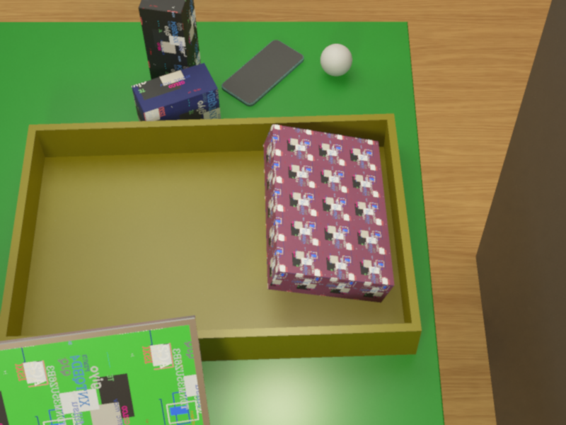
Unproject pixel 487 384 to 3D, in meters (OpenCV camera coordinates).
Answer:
(0.491, 0.414, 2.315)

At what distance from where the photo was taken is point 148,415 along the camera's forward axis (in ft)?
4.240

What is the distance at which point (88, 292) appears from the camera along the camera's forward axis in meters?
1.482

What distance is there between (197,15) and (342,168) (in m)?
1.642

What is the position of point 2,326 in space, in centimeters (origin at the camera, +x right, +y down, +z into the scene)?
(-39.9, 16.3, 136.9)

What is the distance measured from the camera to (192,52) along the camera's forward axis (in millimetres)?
1649

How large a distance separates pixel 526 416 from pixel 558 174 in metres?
0.542

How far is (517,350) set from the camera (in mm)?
2047

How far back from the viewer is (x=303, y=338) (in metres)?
1.369

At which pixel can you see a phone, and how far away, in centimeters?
(262,73), 172.9 centimeters

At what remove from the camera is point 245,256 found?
1517 mm

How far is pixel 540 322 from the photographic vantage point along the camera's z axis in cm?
185.4

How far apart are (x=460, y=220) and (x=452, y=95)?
1.460 ft

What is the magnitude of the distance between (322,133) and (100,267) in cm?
41.2

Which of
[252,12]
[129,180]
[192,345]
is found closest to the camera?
[192,345]

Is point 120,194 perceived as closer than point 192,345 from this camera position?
No

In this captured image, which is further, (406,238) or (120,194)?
(120,194)

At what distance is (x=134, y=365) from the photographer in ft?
4.135
